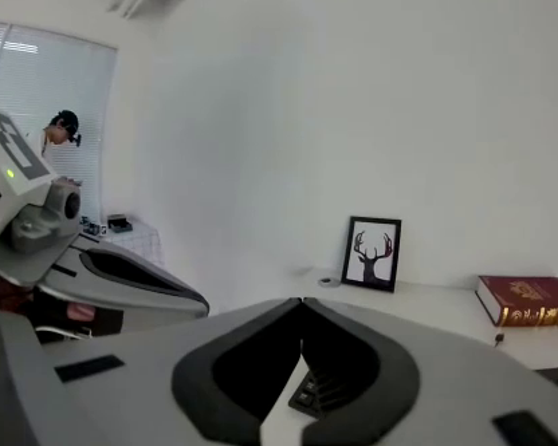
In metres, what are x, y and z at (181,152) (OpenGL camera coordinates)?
(-0.570, 0.398, -1.086)

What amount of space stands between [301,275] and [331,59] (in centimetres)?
77.4

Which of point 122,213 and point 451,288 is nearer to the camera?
point 451,288

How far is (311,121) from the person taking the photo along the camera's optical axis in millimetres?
621

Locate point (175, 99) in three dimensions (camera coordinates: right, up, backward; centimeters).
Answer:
(-68.3, 76.1, -109.5)

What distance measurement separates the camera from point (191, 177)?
1.053 m

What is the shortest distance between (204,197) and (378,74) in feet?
3.010

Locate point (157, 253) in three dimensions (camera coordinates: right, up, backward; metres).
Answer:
(-0.900, -0.239, -1.419)

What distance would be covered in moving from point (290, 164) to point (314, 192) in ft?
0.450

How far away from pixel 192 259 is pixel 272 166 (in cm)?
76.2

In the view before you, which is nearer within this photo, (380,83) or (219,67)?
(380,83)

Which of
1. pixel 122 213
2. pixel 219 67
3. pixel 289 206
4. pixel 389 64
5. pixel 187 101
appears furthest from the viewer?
pixel 122 213

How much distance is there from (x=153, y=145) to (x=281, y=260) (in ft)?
4.172

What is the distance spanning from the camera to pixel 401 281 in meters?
0.528

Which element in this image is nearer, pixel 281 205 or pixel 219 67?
pixel 281 205

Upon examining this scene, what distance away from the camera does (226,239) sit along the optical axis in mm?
948

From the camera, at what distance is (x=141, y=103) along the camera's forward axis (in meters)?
1.442

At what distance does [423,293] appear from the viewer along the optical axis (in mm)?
447

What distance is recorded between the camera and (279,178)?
0.730 m

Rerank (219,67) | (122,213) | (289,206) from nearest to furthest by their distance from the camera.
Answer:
(289,206) < (219,67) < (122,213)

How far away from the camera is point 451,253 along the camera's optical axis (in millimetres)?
440

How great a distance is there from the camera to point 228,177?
88.1 cm

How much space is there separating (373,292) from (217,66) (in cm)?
118.4
